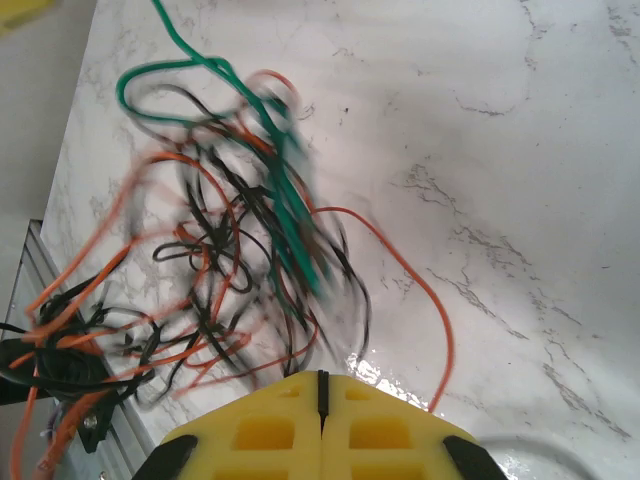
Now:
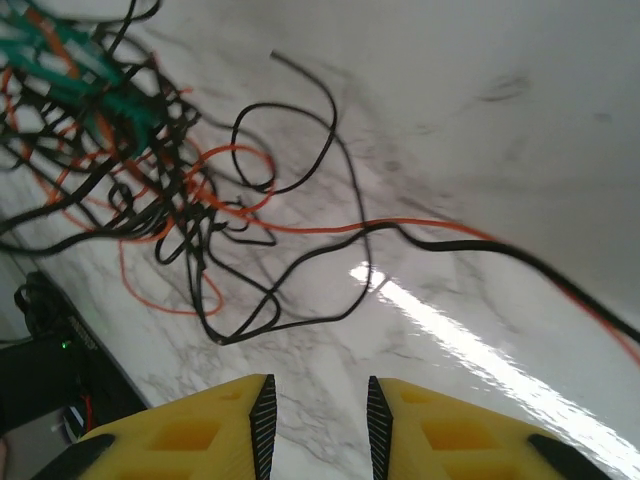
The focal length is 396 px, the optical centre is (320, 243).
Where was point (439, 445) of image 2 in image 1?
on the gripper
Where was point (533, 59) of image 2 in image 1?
[316, 97]
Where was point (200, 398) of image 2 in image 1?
on the gripper
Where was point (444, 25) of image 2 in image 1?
[284, 87]
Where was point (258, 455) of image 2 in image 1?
on the gripper
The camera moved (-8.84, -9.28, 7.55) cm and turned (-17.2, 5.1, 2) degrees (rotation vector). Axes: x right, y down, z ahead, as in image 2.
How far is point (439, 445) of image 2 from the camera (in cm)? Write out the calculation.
In image 1: it moves with the camera, so can't triangulate
Estimated depth ≈ 7.5 cm
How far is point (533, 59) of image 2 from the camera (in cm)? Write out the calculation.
In image 1: (316, 97)
Lens distortion: small
Corrected for the turn = (316, 97) rotated by (17.2, -5.1, -2) degrees = (268, -61)
Shift in x = 268 - 533 = -265 px
Pixels from centre = 268 - 320 = -52 px
Depth = (focal length × move right - pixels from centre × move ahead) / shift = (396 × (-8.84) - (-52) × 7.55) / (-265) = (-3500.64 - (-392.6)) / (-265) = -3108.04 / (-265) = 11.7 cm
